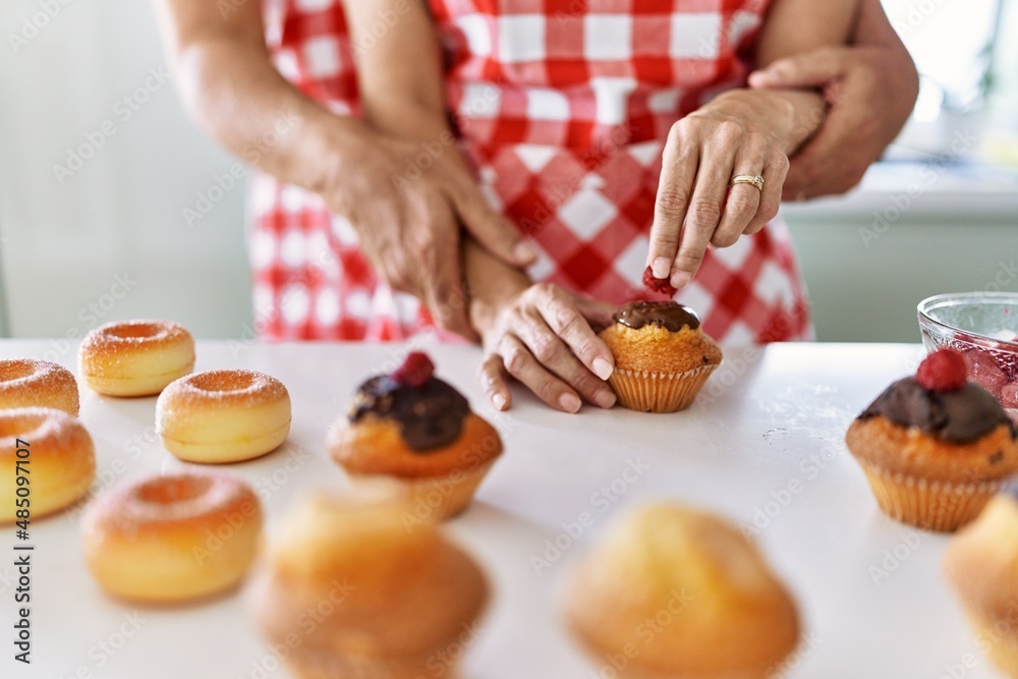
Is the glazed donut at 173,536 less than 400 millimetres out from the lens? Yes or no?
no
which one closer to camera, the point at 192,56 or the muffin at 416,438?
the muffin at 416,438
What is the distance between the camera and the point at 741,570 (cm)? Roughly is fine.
51 centimetres
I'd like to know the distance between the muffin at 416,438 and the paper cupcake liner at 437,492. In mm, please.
26 millimetres
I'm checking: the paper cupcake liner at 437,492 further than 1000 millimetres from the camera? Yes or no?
no
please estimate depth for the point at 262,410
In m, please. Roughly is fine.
0.70 metres
